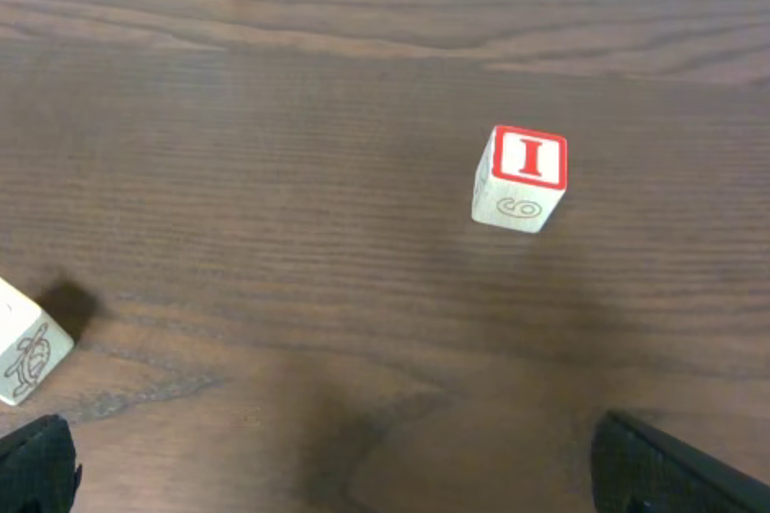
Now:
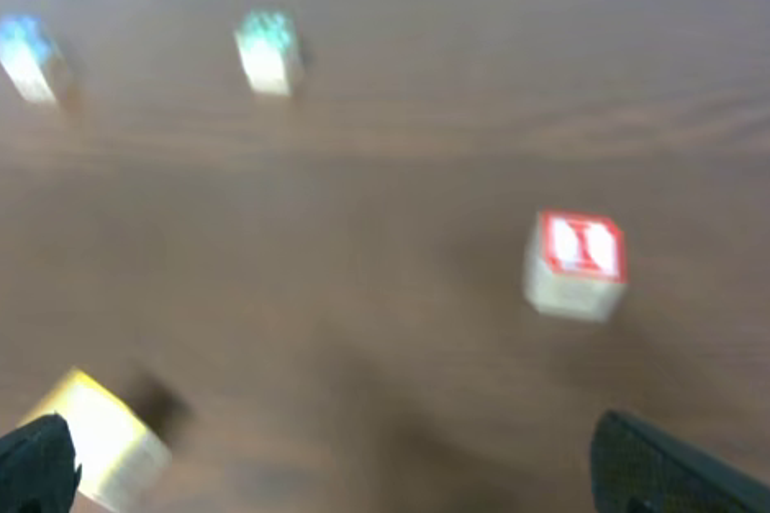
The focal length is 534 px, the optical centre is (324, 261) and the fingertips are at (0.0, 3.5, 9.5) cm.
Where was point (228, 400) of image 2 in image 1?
[143, 298]
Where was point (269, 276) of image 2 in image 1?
[199, 172]
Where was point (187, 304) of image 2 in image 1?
[107, 194]
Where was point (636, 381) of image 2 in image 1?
[561, 292]
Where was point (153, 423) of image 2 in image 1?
[57, 315]
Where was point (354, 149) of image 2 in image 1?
[299, 45]
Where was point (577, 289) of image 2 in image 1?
[518, 199]
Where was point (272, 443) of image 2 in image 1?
[185, 344]
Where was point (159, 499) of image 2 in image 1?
[57, 390]
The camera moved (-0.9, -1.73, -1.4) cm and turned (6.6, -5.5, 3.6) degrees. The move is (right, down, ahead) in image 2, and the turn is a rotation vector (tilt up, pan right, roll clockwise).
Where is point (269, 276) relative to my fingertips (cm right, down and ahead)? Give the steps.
Same point in image 1: (199, 172)
Lens distortion: small
Corrected for the turn = (199, 172) rotated by (-6.6, 5.5, -3.6) degrees = (250, 241)
Disparity in y = 241 − 276 = -35 px
Pixels from centre = 241 − 261 = -20 px
Depth = (focal length × move down − pixels from centre × move ahead) ÷ disparity = (534 × (-1.73) − (-20) × (-1.4)) ÷ (-35) = (-923.82 − 28) ÷ (-35) = -951.82 ÷ (-35) = 27.2 cm
Right of the camera = (x − centre x) × depth ÷ focal length = (269 − 324) × 27.2 ÷ 534 = -2.8 cm
Down from the camera = (y − centre y) × depth ÷ focal length = (276 − 261) × 27.2 ÷ 534 = 0.8 cm
Offset = (right, down, depth) − fingertips = (-2.8, 0.8, 27.2) − (0.0, 3.5, 9.5) = (-2.8, -2.7, 17.7) cm
Between the fingers? no
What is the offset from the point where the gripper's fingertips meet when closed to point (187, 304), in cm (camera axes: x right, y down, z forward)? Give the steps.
Same point in image 1: (107, 194)
Lens distortion: small
Corrected for the turn = (107, 194) rotated by (-6.6, 5.5, -3.6) degrees = (164, 269)
Disparity in y = 269 − 304 = -35 px
Pixels from centre = 269 − 261 = 8 px
Depth = (focal length × move down − pixels from centre × move ahead) ÷ disparity = (534 × (-1.73) − 8 × (-1.4)) ÷ (-35) = (-923.82 − (-11.2)) ÷ (-35) = -912.62 ÷ (-35) = 26.1 cm
Right of the camera = (x − centre x) × depth ÷ focal length = (187 − 324) × 26.1 ÷ 534 = -6.7 cm
Down from the camera = (y − centre y) × depth ÷ focal length = (304 − 261) × 26.1 ÷ 534 = 2.1 cm
Offset = (right, down, depth) − fingertips = (-6.7, 2.1, 26.1) − (0.0, 3.5, 9.5) = (-6.7, -1.4, 16.6) cm
Between the fingers? no
